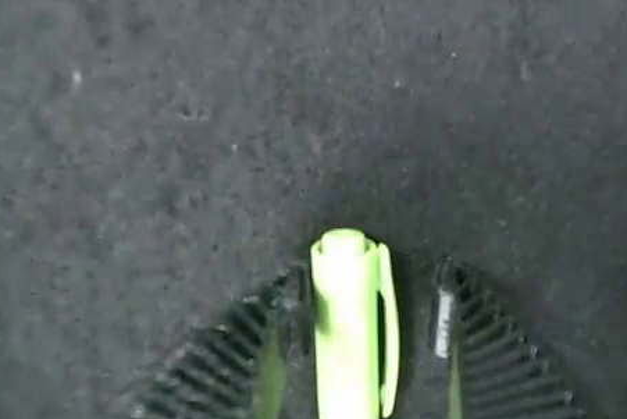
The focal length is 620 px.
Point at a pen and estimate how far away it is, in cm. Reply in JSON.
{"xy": [351, 266], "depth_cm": 11.5}
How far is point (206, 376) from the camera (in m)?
0.098
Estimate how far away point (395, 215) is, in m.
0.116
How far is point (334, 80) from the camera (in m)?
0.108
